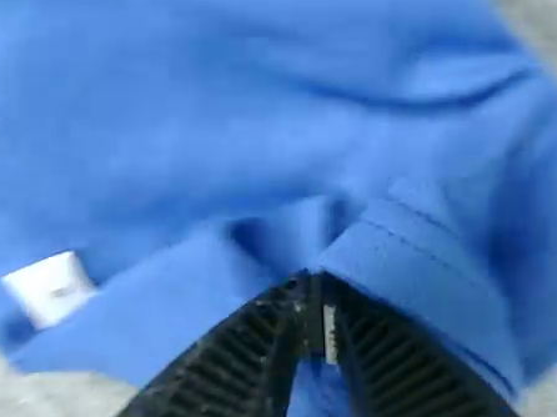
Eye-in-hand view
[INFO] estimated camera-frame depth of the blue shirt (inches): 5.4
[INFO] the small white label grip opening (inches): 0.8
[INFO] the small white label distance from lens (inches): 5.9
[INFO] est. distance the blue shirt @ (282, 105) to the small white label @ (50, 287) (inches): 3.1
